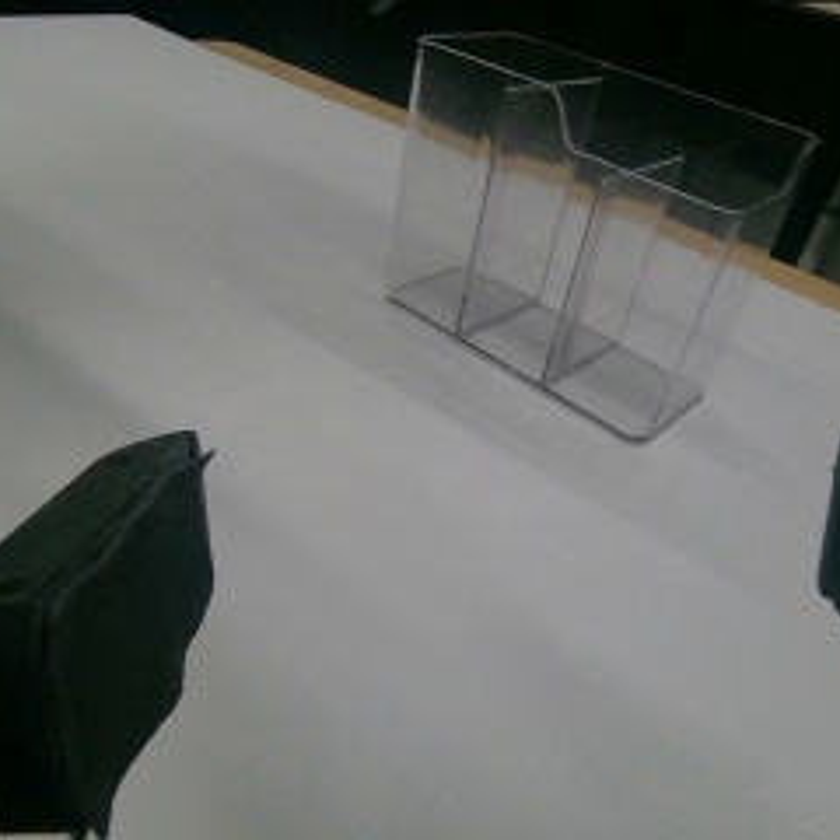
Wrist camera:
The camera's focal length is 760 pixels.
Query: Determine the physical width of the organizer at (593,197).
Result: 5.1 in
